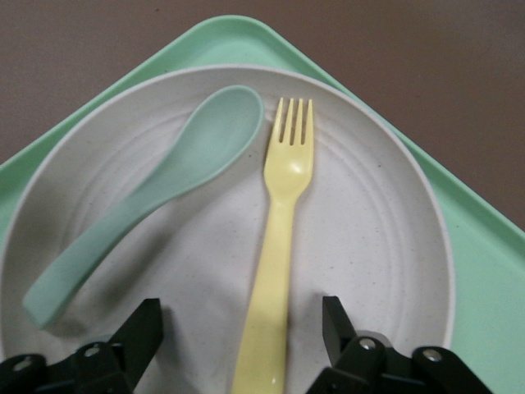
To tow the rectangular light green tray seen at (487, 242) toward the nearer side edge of the picture, do you pull it left? No
Would the plate seen at (371, 248) have to move rightward in the picture to reach its centre? No
